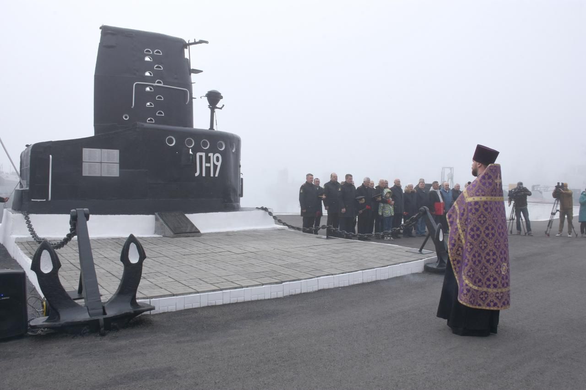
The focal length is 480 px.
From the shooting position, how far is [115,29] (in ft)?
32.5

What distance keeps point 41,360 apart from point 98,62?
779cm

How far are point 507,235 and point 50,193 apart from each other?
7774 millimetres

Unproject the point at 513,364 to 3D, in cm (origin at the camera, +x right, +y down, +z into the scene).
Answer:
(165, 127, 355)

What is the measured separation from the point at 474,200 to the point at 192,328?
9.21ft

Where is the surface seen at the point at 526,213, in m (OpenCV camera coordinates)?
(6.71, 0.54, 13.70)

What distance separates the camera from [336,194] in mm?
11258

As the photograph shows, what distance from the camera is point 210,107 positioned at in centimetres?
1141

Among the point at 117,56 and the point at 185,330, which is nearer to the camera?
the point at 185,330

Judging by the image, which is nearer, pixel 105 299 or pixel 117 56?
pixel 105 299

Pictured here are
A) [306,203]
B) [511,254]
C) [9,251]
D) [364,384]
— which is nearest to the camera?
[364,384]

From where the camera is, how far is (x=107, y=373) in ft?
10.7

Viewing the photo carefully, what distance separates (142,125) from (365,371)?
7.54 m

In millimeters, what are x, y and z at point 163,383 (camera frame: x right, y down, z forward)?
(-847, 1231, 3107)

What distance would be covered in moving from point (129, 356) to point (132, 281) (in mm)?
877

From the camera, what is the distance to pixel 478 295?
165 inches

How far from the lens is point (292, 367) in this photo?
3.41m

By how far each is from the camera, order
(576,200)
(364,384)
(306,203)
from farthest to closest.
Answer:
(576,200), (306,203), (364,384)

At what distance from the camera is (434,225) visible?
7391 mm

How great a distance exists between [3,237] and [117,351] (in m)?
6.97

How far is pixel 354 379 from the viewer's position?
10.6 ft

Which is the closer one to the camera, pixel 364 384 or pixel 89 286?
pixel 364 384

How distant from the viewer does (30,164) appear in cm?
861
